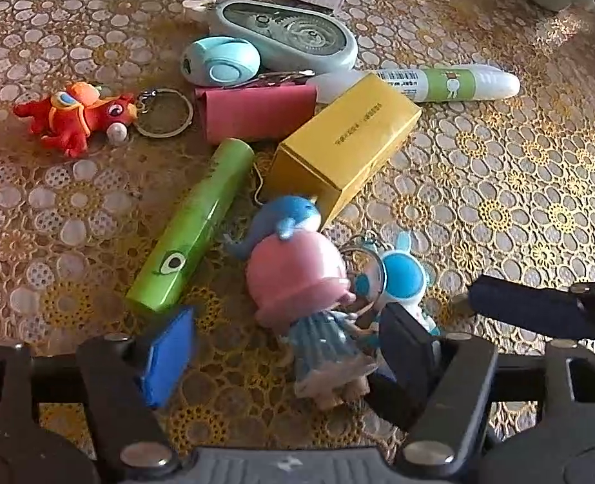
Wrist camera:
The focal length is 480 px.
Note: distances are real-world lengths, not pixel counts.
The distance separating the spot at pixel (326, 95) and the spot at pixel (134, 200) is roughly 10.1 centimetres.
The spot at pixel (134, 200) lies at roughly 18.9 centimetres from the camera.
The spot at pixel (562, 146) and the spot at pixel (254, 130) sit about 20.3 centimetres from each other.
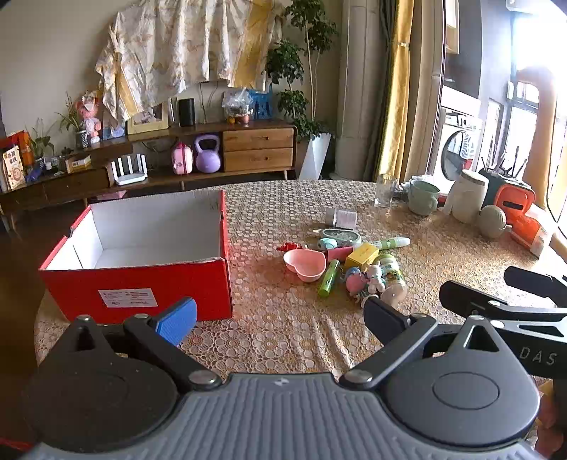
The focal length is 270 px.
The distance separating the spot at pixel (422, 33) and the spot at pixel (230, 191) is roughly 177.9 centimetres.
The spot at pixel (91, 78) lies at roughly 133.9 centimetres from the camera.
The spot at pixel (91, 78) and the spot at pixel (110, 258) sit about 185.8 centimetres from each other.
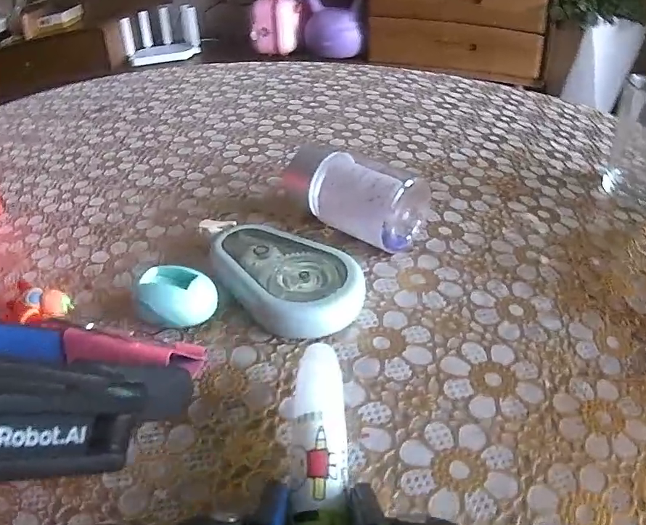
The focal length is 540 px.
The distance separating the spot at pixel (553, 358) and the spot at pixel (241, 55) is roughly 165.7 centimetres.
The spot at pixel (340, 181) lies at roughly 26.0 centimetres from the camera.
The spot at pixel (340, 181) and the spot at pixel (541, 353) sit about 12.2 centimetres from each other.
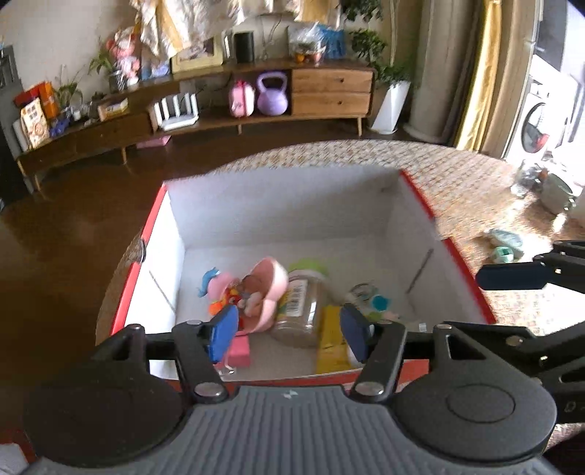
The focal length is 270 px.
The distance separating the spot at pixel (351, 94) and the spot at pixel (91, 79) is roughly 174.4 centimetres.
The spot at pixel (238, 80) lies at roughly 140.6 centimetres from the camera.
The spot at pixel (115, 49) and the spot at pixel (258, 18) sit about 92.5 centimetres from each other.
